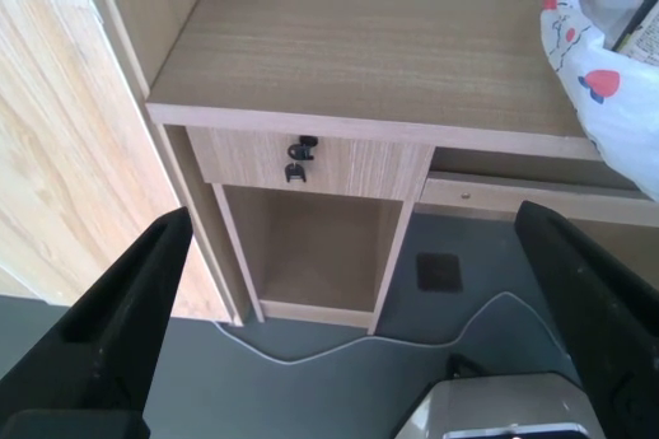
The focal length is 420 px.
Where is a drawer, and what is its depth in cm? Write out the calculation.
Location: (356, 167)
Opposite edges: (196, 154), (425, 173)
Span in the image = √((425 − 196)² + (173 − 154)²) = 230 px
True span ≈ 28.7 cm
Distance from the camera = focal length × true span ÷ span in the image = 420 × 28.7 ÷ 230 = 52.4 cm
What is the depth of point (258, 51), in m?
0.495
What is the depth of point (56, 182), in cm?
59.3
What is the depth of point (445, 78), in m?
0.470
